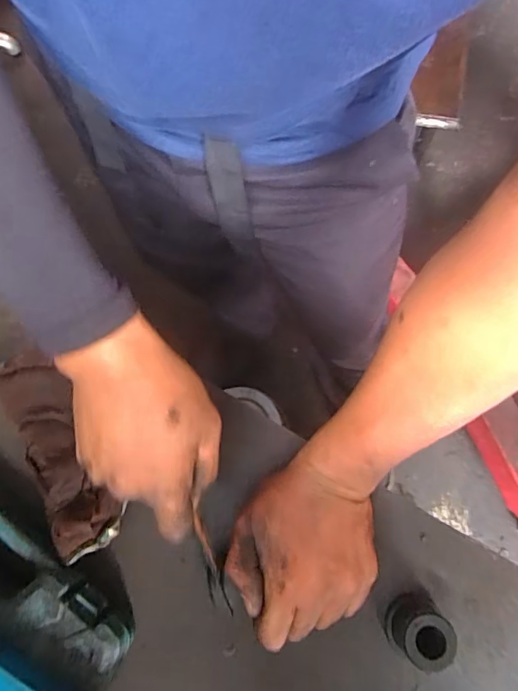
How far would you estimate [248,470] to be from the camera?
44.4 cm

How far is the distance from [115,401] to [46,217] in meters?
0.12

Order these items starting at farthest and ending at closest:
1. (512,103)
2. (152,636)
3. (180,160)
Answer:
(512,103) > (180,160) > (152,636)

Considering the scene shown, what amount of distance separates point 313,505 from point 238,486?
0.281ft

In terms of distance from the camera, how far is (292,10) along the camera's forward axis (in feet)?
0.68

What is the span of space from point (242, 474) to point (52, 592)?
17.1cm

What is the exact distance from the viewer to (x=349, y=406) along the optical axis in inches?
14.35

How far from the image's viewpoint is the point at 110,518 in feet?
1.33

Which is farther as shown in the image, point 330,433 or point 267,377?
point 267,377

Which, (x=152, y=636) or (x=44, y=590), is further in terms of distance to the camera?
(x=152, y=636)

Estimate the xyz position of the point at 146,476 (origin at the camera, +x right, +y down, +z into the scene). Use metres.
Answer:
(-0.071, 0.082, 0.313)

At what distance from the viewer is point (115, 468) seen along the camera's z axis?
12.47 inches

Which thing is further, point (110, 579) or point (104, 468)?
point (110, 579)

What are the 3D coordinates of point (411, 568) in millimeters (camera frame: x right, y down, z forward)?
(130, 191, 425)

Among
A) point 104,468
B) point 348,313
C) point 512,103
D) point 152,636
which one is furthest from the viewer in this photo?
point 512,103

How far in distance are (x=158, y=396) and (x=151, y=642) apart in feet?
0.75

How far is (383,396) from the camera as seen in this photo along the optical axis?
0.33 meters

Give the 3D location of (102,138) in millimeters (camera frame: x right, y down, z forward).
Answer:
(-150, -199, 478)

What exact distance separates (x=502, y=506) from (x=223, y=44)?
4.139ft

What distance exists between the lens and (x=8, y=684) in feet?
1.04

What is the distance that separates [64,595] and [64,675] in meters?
0.05

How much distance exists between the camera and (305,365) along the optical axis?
4.209 ft

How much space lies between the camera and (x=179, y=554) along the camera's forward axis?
1.377ft
